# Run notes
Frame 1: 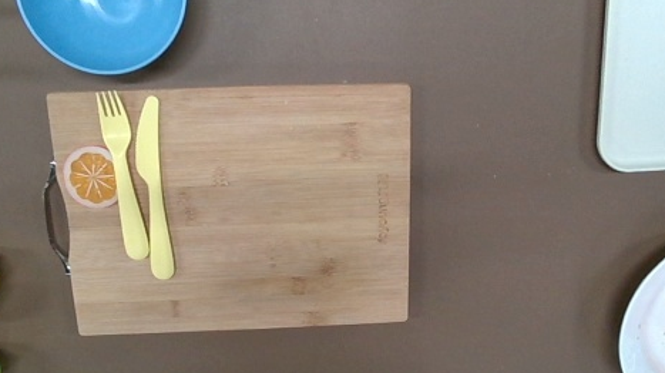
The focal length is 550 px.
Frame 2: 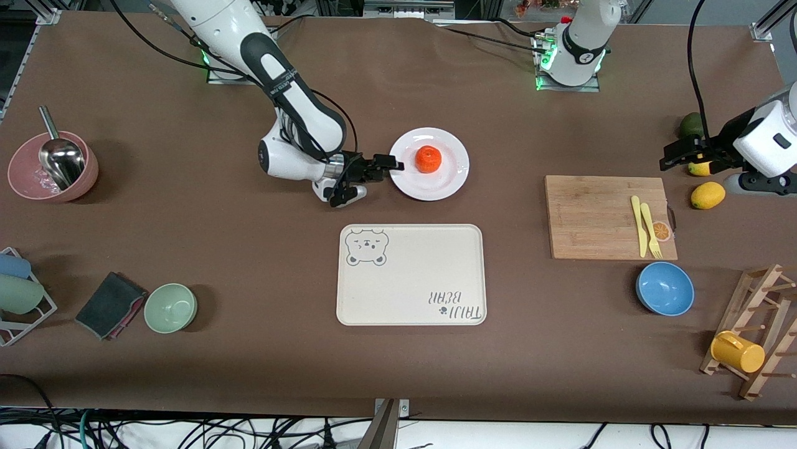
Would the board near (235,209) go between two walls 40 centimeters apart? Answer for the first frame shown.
yes

